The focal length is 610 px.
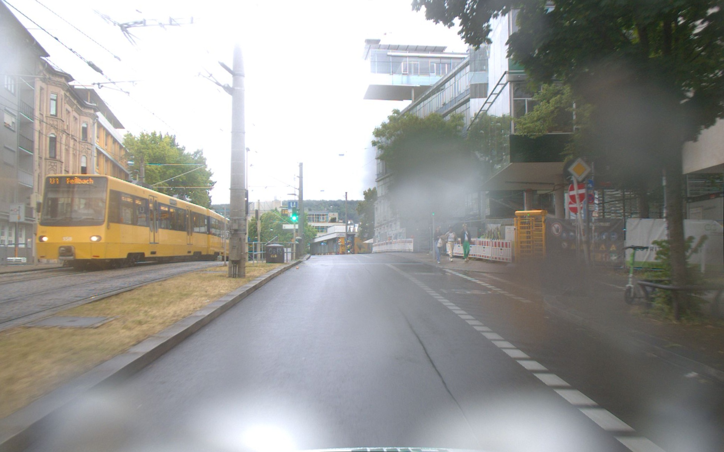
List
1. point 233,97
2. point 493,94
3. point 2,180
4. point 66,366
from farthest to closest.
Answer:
point 2,180, point 493,94, point 233,97, point 66,366

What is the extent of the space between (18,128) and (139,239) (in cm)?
2967

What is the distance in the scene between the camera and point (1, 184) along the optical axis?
1749 inches

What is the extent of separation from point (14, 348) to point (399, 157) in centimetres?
4574

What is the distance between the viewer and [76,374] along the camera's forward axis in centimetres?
567

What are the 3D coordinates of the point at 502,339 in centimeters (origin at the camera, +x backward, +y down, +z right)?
(-867, 159, 192)

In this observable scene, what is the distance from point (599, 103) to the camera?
10.7 m

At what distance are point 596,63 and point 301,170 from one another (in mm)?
36522

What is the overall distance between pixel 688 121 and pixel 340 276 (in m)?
12.0

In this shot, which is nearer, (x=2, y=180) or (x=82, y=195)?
(x=82, y=195)

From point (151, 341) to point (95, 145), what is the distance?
73.1 metres

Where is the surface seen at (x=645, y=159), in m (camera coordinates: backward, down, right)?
(-23.93, -2.36, 10.92)

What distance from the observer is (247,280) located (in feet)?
52.9

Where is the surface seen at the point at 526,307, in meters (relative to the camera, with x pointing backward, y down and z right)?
(-13.08, 1.73, 3.42)

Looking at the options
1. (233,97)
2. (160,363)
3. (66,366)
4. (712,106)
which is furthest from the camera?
(233,97)

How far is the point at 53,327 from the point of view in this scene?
812 cm

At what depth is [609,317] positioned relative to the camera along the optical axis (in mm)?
10519

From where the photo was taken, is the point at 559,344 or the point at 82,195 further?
the point at 82,195

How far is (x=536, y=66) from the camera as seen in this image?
35.3 ft

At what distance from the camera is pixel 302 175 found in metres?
45.3

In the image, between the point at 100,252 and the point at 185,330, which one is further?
the point at 100,252

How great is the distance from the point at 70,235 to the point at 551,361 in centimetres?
1973

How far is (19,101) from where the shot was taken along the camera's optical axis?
4833cm
